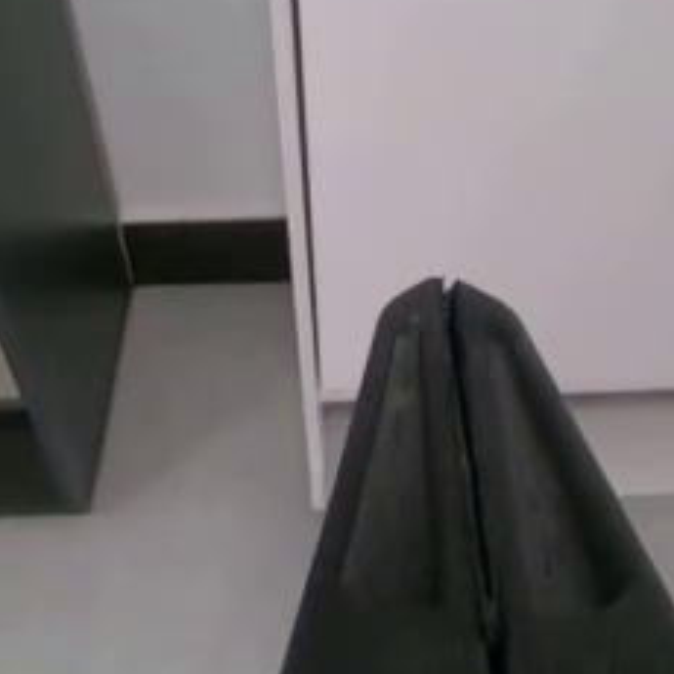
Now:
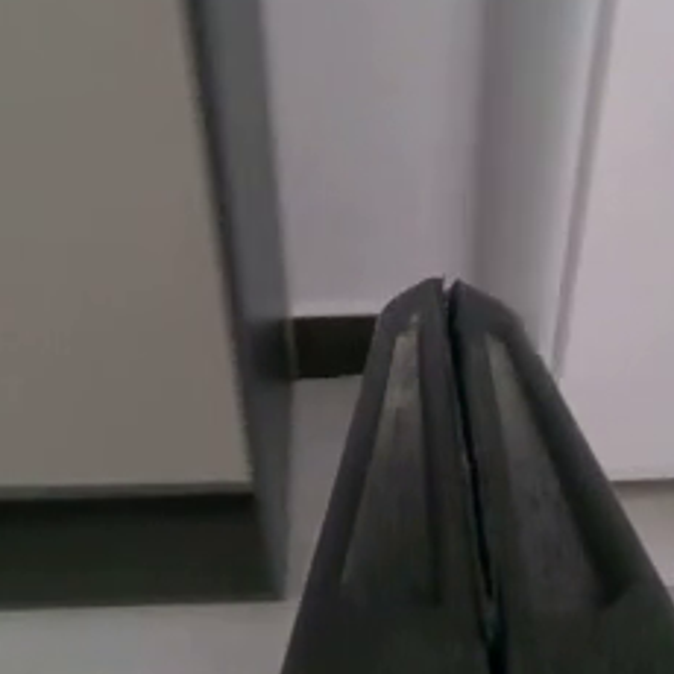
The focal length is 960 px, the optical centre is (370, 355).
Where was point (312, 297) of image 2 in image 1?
[138, 203]
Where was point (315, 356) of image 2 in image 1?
[146, 262]
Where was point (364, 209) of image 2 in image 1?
[181, 110]
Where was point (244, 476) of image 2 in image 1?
[12, 392]
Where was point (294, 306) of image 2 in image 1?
[123, 212]
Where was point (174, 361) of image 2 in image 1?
out of view
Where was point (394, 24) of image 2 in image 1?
out of view
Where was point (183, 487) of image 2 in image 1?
out of view
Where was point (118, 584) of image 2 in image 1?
out of view
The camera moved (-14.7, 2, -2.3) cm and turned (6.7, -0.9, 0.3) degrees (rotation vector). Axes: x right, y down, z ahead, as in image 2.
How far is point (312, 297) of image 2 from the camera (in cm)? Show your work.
Match in image 1: (138, 203)
Lens distortion: small
Corrected for the turn = (138, 203) rotated by (-6.7, 0.9, -0.3) degrees = (156, 318)
Parallax in x = 156 - 312 = -156 px
Pixels from centre = 156 - 370 = -214 px
Depth = (focal length * move right - pixels from centre * move ahead) / parallax = (960 * (-14.7) - (-214) * (-2.3)) / (-156) = (-14112 - 492.2) / (-156) = -14604.2 / (-156) = 93.6 cm
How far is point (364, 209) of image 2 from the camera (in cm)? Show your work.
Match in image 1: (181, 110)
Lens distortion: small
Corrected for the turn = (181, 110) rotated by (-6.7, 0.9, -0.3) degrees = (200, 228)
Parallax in x = 200 - 364 = -164 px
Pixels from centre = 200 - 370 = -170 px
Depth = (focal length * move right - pixels from centre * move ahead) / parallax = (960 * (-14.7) - (-170) * (-2.3)) / (-164) = (-14112 - 391) / (-164) = -14503 / (-164) = 88.4 cm
